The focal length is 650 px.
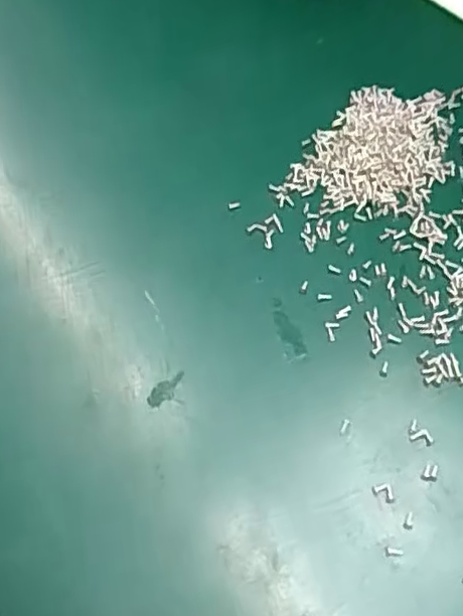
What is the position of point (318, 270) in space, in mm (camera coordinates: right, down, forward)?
(30, -13, 222)

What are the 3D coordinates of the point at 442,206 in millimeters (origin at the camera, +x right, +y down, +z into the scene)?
(74, -36, 231)

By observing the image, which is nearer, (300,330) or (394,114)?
(300,330)

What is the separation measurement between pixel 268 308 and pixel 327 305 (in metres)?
0.020

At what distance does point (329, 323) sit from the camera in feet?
0.693

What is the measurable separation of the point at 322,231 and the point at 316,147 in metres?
0.039

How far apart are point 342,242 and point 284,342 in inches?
1.70

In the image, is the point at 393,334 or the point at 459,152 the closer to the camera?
the point at 393,334

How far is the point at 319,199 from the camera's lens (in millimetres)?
237

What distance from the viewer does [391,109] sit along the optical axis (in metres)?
0.255

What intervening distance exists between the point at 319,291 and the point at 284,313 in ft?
0.046

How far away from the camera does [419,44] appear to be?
362 millimetres

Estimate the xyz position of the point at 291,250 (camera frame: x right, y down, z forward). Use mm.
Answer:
(21, -20, 230)

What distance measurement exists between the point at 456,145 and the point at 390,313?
0.077m

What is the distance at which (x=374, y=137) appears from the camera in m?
0.249

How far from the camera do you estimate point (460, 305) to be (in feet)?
0.694

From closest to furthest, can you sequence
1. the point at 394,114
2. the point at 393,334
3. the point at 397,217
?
the point at 393,334
the point at 397,217
the point at 394,114

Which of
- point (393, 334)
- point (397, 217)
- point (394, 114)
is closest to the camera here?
point (393, 334)

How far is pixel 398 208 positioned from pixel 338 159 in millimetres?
31

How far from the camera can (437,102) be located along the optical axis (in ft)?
0.839

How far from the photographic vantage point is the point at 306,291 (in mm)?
218

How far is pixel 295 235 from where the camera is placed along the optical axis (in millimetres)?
232
